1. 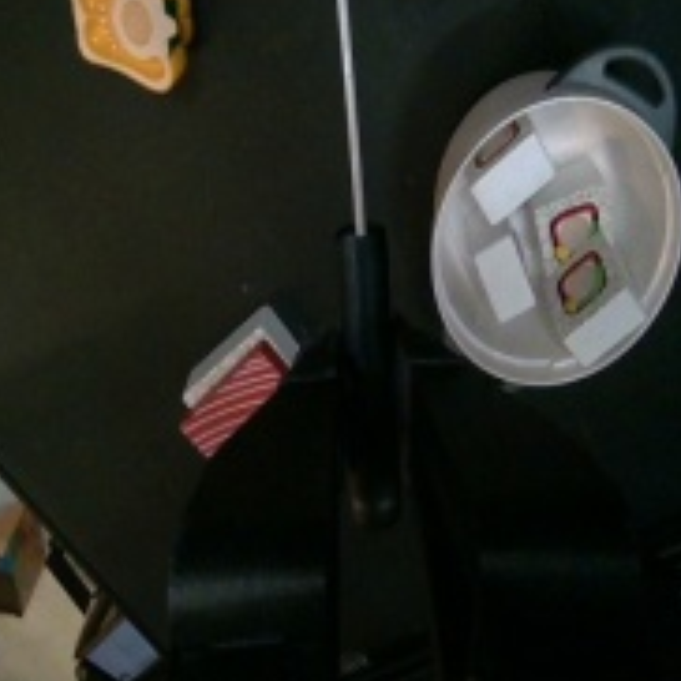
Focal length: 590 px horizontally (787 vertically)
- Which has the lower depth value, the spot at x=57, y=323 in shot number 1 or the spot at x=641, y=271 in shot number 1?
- The spot at x=641, y=271 in shot number 1
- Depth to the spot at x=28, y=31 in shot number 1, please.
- 11.8in
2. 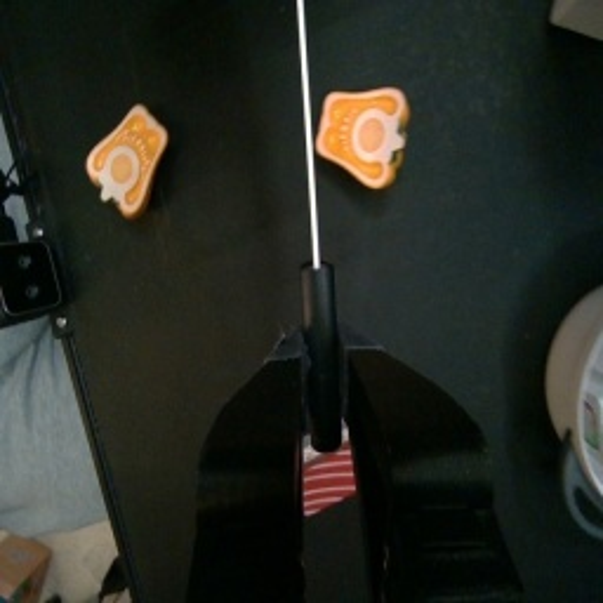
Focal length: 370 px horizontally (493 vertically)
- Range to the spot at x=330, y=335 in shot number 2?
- 4.8in
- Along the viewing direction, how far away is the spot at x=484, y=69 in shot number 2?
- 9.9in
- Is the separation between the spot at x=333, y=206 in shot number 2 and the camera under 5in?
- No
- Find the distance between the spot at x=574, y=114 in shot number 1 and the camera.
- 11.6in
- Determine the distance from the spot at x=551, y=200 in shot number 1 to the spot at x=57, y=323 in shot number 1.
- 12.1in
